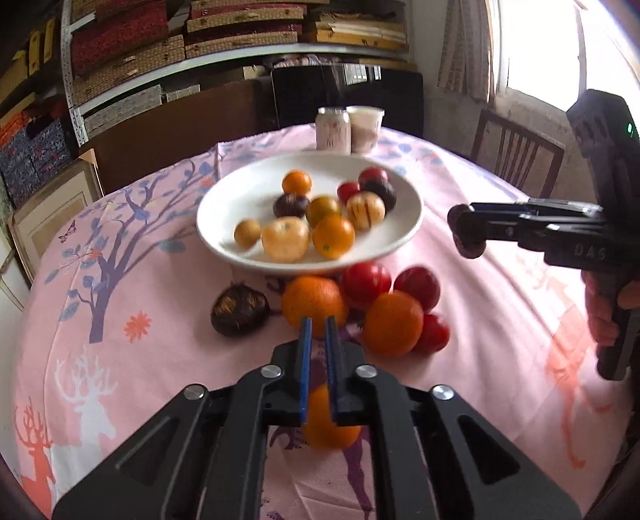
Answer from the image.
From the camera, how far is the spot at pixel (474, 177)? About 349 millimetres
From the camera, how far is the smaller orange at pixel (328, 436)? About 105 millimetres
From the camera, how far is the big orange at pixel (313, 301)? About 153 millimetres
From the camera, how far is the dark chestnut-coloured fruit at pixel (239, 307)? About 173 millimetres
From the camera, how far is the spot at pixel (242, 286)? About 188 millimetres
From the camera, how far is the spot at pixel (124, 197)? About 370 millimetres
